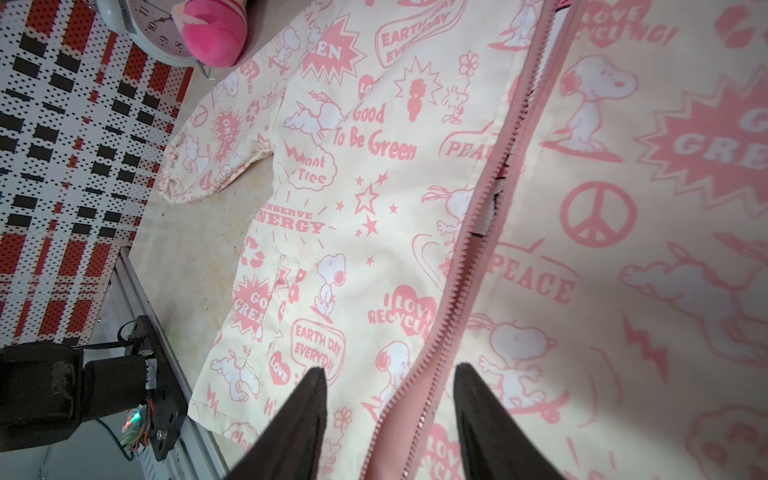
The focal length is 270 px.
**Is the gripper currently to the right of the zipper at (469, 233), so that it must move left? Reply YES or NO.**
NO.

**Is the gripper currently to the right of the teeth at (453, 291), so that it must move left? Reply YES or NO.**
NO.

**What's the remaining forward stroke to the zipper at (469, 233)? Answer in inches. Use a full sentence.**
The forward distance from the fingertips along the gripper's pointing direction to the zipper at (469, 233) is 3.2 in.

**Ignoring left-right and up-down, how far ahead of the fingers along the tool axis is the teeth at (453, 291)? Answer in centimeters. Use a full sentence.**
The fingertips would draw level with the teeth at (453, 291) after a forward move of 6.9 cm.

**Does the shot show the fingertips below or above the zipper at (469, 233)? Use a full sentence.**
The fingertips appear below the zipper at (469, 233) in the shot.

